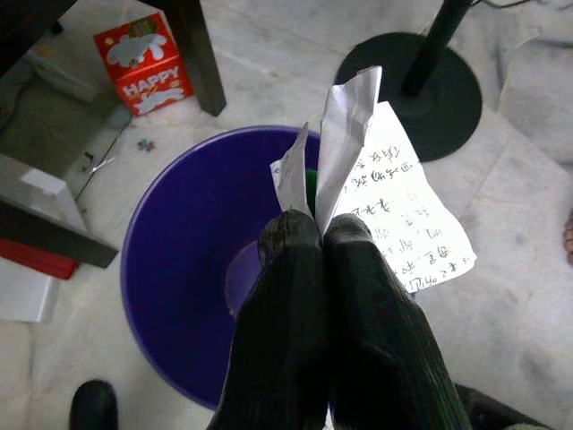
the camera and pixel (x=405, y=94) less than 51 centimetres apart? (yes/no) No.
Say whether the creased white paper at (x=380, y=210) is located less than 9 centimetres from the camera that shot this. (yes/no) No.
How far off is pixel (x=488, y=263) from whoever took this picture? [centimeters] Roughly is fine. Say it as you would aloud. Sixty-five centimetres.
